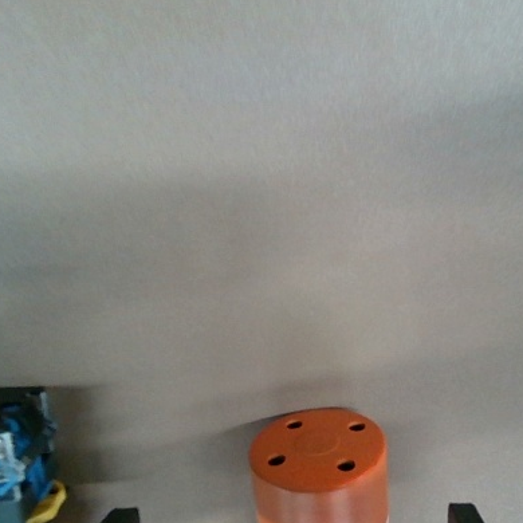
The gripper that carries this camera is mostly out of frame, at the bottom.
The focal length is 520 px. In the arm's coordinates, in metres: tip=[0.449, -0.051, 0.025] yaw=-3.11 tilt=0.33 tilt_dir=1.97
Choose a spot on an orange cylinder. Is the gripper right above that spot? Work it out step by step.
Orange cylinder: pixel (318, 461)
Where the gripper would land: (297, 517)
Error right in the picture ~ 0.008 m
Error up in the picture ~ 0.017 m
Picture right, in the arm's axes = (cos(yaw), sin(yaw)) = (cos(-3.11), sin(-3.11)) = (-1.000, -0.032)
Picture up, in the arm's axes = (-sin(yaw), cos(yaw)) = (0.032, -1.000)
Move = error right * picture right + error up * picture up = 0.008 * (-1.000, -0.032) + 0.017 * (0.032, -1.000) = (-0.007, -0.017) m
Target = tip + move = (0.449, -0.051) + (-0.007, -0.017) = (0.442, -0.068) m
Distance to move = sqrt((-0.007)**2 + (-0.017)**2) = 0.018 m
Lined up (within 0.02 m)? 0.018 < 0.02, so yes
